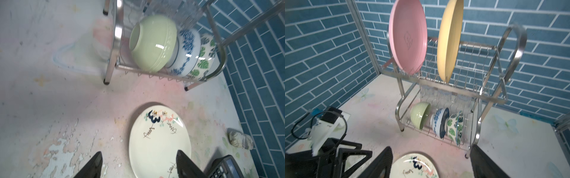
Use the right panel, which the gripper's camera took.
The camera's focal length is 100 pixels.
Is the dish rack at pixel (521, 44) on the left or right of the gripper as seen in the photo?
Measured against the claw, the dish rack at pixel (521, 44) lies right.
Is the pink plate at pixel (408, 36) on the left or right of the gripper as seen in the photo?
Measured against the claw, the pink plate at pixel (408, 36) lies left.
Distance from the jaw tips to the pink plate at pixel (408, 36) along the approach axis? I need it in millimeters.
Moving straight along its axis, the tool tip reaches the level of the pink plate at pixel (408, 36) after 295mm.
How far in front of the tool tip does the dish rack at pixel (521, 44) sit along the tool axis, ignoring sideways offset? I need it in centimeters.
The fingertips would draw level with the dish rack at pixel (521, 44) after a forward move of 15cm.
